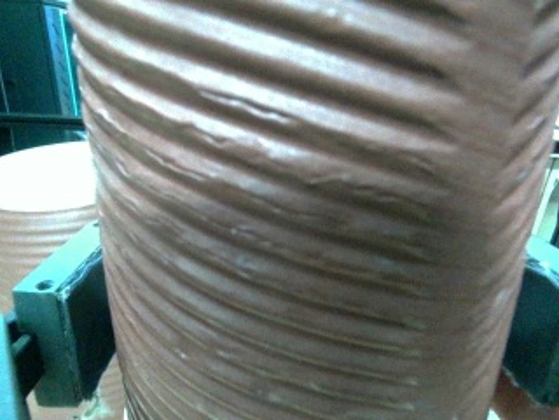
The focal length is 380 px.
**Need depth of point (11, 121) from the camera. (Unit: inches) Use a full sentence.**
Along the camera's viewing axis, point (11, 121) is 42.0 inches out.

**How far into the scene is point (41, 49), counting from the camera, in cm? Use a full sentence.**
From the viewpoint of this photo, point (41, 49) is 116.8 centimetres away.

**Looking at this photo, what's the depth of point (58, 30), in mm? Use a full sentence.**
Looking through the camera, point (58, 30) is about 1219 millimetres away.

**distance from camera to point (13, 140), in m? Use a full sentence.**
The range from the camera to point (13, 140) is 1.127 metres.

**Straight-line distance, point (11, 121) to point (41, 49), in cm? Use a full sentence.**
The actual distance between point (11, 121) and point (41, 49) is close to 27.3 centimetres.

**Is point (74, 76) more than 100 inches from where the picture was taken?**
no

